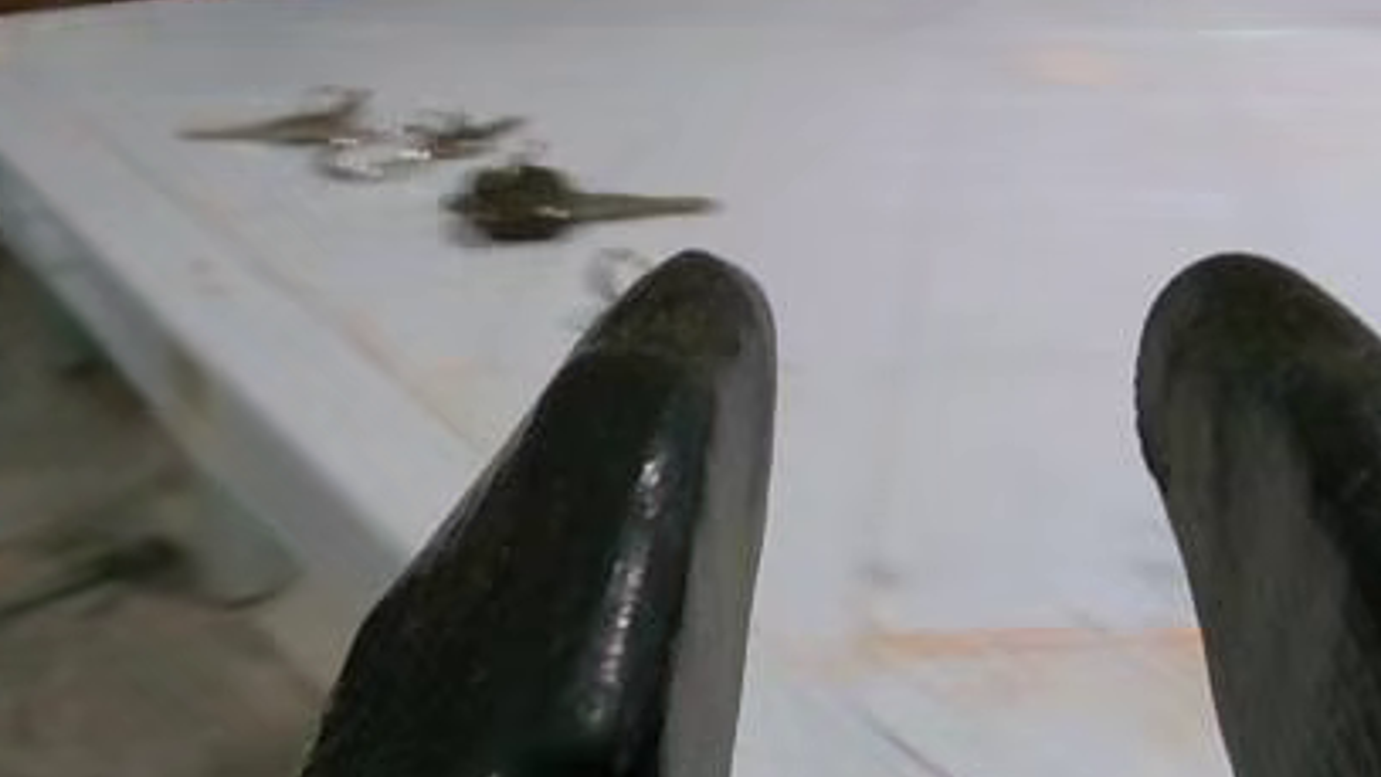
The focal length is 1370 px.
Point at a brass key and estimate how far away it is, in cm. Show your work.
Pixel: (527, 198)
Edge pixels: (449, 201), (714, 201)
Apparent size = 714 - 449 = 265 px
Real size ≈ 7.7 cm
Depth = focal length × real size / apparent size = 1370 × 7.7 / 265 = 39.8 cm
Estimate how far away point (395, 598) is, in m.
0.066
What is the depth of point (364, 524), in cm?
26.4
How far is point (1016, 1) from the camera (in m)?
0.762
